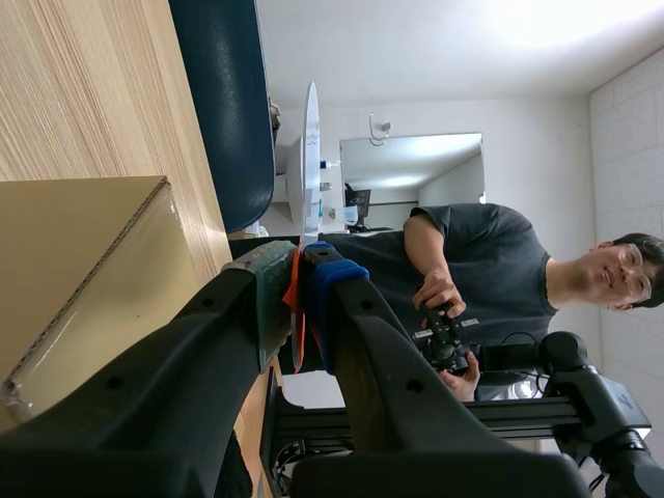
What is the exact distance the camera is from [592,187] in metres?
2.656

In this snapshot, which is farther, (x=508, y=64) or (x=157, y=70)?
(x=508, y=64)

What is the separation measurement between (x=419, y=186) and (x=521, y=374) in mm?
2561

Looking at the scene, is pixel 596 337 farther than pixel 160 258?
Yes

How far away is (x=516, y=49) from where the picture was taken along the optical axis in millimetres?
2035

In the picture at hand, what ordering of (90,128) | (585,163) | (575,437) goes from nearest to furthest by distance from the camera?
(90,128) < (575,437) < (585,163)

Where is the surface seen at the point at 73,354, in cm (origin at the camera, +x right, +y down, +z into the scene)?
(-6.6, 2.7, 9.9)

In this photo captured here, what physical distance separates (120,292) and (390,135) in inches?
108.53

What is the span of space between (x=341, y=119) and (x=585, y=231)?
1.801 m

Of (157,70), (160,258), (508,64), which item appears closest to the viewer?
(160,258)

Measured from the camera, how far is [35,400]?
0.087 metres

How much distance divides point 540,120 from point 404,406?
10.048ft

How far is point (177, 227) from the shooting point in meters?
0.162

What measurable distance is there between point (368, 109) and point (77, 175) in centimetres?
267.3

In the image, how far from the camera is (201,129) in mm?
528

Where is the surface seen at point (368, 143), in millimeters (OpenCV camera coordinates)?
(210, -712, 2809)

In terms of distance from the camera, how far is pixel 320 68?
86.92 inches

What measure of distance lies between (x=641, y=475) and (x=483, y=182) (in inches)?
87.13

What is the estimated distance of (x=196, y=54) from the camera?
0.485 m

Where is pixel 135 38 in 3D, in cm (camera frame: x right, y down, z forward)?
(-17.7, -18.1, 34.9)

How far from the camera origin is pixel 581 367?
2.937 ft

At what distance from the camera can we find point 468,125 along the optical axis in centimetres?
271.3

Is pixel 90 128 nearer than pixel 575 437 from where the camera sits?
Yes
